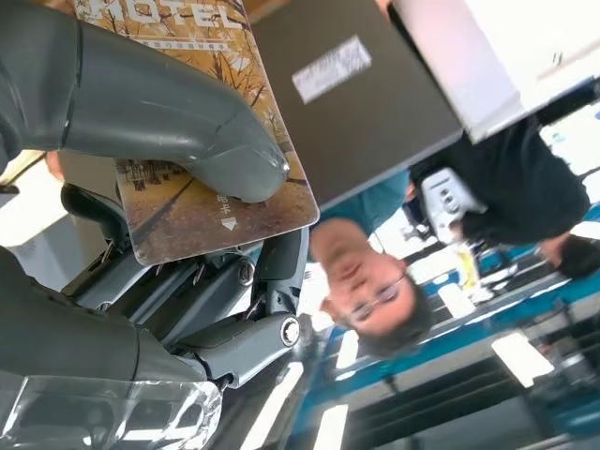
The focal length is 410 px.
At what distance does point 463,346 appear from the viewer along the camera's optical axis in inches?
142.23

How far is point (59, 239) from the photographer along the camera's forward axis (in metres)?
1.599

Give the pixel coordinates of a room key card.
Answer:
[190, 201]

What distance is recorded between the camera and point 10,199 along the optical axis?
557 millimetres

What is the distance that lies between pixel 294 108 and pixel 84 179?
9.40 inches

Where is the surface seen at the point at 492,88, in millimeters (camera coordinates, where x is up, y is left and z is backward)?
(169, -237, -521)

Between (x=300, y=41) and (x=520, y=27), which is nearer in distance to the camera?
(x=300, y=41)

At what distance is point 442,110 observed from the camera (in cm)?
34.3

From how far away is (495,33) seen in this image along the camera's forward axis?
0.468 meters

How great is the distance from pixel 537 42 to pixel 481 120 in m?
0.192

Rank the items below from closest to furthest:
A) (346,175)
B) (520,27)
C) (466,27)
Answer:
(346,175) → (466,27) → (520,27)

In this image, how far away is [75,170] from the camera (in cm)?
42.7

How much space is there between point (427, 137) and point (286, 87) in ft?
0.454

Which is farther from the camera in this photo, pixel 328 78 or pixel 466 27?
pixel 466 27

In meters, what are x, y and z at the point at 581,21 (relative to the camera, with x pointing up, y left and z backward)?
(0.311, -0.427, -0.653)

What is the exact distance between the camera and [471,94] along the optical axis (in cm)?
59.4

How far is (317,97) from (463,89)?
33.3 centimetres

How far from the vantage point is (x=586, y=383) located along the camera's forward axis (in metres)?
1.742
